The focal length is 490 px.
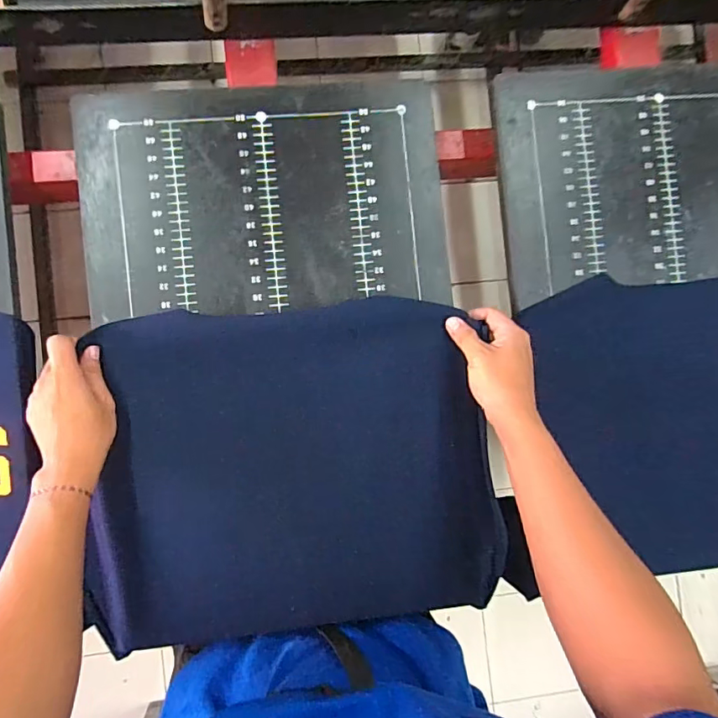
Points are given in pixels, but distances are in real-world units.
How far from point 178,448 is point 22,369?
7.36 inches

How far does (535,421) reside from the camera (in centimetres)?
47.7

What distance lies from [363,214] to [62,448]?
15.61 inches

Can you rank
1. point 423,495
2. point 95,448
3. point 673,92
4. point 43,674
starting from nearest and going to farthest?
point 43,674
point 95,448
point 423,495
point 673,92

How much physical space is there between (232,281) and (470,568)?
1.359 feet

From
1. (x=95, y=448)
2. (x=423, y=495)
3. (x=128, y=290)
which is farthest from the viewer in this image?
(x=423, y=495)

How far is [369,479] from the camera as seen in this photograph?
563 millimetres

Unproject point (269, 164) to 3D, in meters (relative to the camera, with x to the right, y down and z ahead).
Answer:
(-0.105, -0.215, 0.551)

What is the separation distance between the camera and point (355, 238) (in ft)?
1.85

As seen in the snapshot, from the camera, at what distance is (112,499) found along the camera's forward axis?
1.524ft

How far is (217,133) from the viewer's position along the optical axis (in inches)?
21.28

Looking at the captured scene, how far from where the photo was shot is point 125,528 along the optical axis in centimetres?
46.9

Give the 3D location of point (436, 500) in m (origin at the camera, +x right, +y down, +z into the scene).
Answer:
(0.084, 0.164, 0.559)

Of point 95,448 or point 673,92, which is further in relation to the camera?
point 673,92

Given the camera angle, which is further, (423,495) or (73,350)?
(423,495)

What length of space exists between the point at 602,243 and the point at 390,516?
1.336 feet

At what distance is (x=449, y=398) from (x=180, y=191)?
37.5cm

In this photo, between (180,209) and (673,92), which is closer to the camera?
(180,209)

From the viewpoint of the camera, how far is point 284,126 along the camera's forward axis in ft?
1.82

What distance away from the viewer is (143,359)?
1.588ft

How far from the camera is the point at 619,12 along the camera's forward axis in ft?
2.13

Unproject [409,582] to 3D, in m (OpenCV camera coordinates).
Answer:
(0.054, 0.256, 0.548)

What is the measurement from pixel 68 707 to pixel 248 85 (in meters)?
0.63
